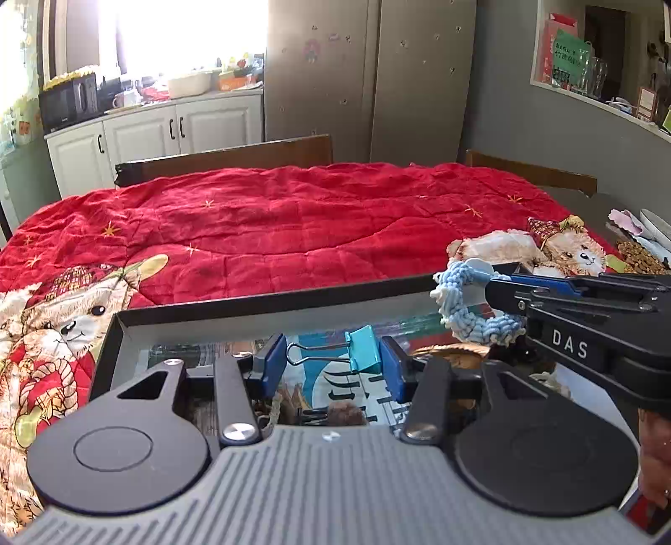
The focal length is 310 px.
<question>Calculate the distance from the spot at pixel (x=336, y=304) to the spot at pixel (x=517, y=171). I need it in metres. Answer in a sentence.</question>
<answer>A string stretched from the spot at pixel (x=336, y=304) to the spot at pixel (x=517, y=171) would measure 0.710 metres.</answer>
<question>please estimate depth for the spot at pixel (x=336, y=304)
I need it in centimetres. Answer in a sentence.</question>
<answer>In this image, the depth of the spot at pixel (x=336, y=304) is roughly 21.0 centimetres.</answer>
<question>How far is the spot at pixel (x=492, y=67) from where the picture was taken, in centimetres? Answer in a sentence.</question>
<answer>The range from the camera to the spot at pixel (x=492, y=67) is 107.8 centimetres.</answer>
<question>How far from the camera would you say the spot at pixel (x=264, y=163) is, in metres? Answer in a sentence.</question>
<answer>Looking through the camera, the spot at pixel (x=264, y=163) is about 0.585 metres away.</answer>
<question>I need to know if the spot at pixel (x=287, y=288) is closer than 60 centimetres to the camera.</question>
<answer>Yes</answer>
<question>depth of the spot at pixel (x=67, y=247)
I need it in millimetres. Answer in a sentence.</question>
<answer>The depth of the spot at pixel (x=67, y=247) is 280 millimetres.</answer>
